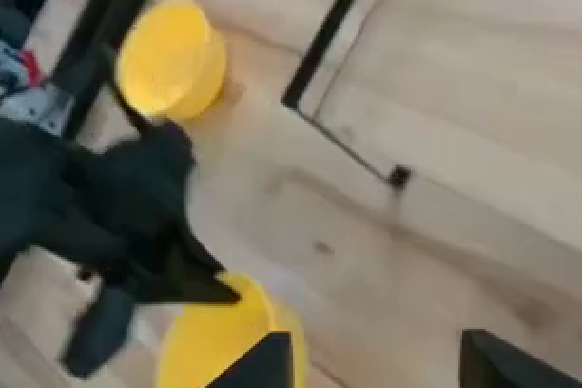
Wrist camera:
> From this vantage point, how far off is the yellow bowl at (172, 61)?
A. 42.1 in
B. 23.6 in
B. 23.6 in
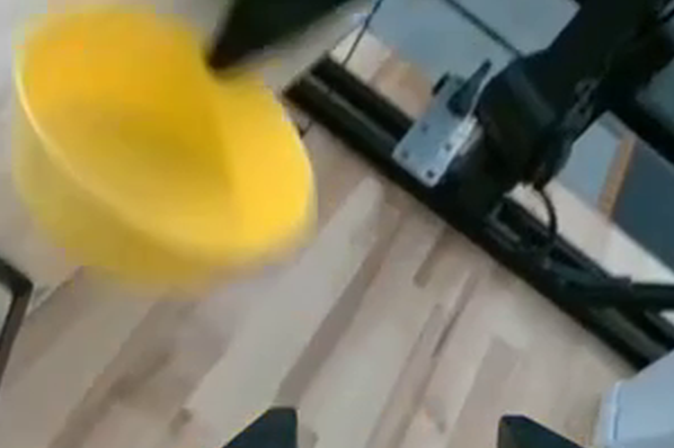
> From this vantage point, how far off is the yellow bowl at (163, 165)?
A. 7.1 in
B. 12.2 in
B. 12.2 in
